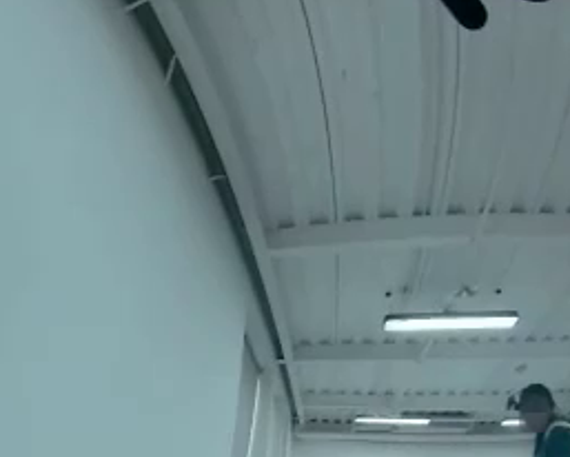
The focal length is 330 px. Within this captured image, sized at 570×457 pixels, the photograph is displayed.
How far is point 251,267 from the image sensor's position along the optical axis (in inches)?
108.16

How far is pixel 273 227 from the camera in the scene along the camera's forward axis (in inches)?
102.52

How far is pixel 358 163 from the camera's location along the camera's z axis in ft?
7.404

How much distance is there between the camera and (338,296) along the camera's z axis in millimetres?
3162

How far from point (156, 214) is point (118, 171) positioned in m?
0.258

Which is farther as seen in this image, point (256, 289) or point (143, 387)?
point (256, 289)

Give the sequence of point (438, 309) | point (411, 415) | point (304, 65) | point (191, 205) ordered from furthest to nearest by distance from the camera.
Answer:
point (411, 415) → point (438, 309) → point (304, 65) → point (191, 205)

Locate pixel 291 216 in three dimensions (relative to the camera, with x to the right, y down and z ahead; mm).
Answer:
(46, -85, 2543)

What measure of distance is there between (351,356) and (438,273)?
1.356m

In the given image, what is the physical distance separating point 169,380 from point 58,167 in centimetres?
80.1

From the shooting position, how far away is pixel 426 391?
4.667 meters

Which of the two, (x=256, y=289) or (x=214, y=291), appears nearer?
(x=214, y=291)

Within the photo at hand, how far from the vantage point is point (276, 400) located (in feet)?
13.328

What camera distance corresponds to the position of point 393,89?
1.941 m

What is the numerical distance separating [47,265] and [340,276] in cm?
258.7

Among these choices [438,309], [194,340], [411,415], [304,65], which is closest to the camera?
[194,340]

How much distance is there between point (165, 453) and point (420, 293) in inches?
105.99

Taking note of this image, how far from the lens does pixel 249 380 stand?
10.075 ft

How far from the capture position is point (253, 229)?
7.557 ft

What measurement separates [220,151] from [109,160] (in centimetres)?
98.3

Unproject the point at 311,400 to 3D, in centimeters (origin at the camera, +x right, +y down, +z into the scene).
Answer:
(53.4, 243.9, 472.5)

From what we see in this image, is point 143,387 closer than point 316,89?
Yes

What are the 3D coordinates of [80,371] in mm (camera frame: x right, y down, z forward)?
(-444, 306, 606)
